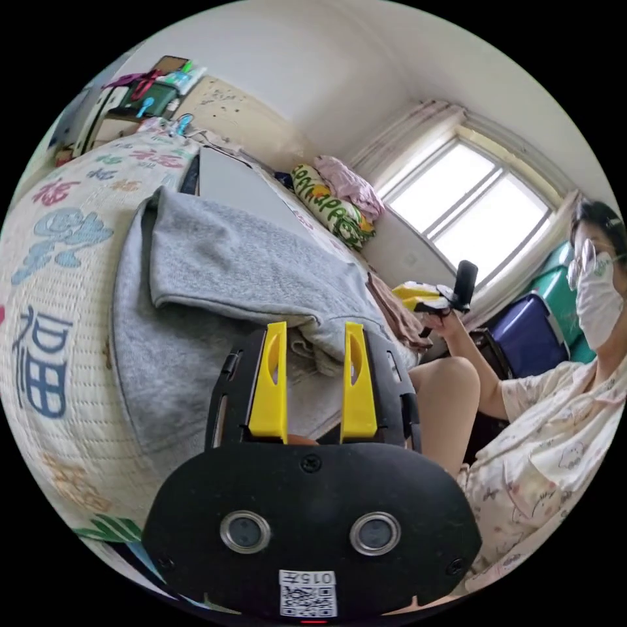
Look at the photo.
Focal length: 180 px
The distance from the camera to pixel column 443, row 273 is 135.2 centimeters.
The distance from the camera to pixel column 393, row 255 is 164.9 centimeters.
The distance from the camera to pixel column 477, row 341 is 71.1 centimeters.
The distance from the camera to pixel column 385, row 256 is 170.5 centimeters.
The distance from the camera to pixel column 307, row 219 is 111.6 centimeters.
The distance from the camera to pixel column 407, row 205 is 178.2 centimeters.
